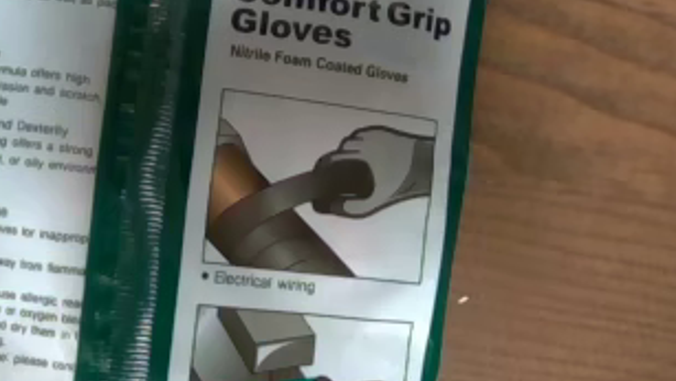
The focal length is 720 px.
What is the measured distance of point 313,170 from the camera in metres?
0.162

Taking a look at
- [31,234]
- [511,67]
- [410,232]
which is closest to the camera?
[31,234]

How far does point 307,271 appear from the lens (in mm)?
161

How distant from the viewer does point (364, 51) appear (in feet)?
0.537

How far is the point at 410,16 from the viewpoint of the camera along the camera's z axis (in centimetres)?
16.7

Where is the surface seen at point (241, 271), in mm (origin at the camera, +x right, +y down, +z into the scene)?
(-22, 18, 157)

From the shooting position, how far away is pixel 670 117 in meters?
0.198

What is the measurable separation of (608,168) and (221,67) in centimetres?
10.6

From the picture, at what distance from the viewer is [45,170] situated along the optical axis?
0.486ft

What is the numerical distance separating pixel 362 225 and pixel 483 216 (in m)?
0.039

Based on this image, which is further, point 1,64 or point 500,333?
point 500,333

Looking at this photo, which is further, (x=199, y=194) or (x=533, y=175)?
(x=533, y=175)

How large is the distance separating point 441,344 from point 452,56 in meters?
0.068

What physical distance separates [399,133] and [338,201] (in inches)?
0.84

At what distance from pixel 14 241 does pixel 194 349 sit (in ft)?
0.148

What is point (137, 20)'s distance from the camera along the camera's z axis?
15.3 centimetres

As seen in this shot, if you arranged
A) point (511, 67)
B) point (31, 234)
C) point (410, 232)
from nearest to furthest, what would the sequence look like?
point (31, 234) → point (410, 232) → point (511, 67)

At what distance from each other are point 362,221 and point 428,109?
0.030m

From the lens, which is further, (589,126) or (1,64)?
(589,126)

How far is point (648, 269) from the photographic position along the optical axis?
198 mm

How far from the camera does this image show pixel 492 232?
18.8 cm

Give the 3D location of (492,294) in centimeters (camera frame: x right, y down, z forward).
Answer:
(4.0, 2.7, 18.9)

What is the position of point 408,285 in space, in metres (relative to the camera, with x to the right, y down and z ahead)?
(0.016, 0.022, 0.168)
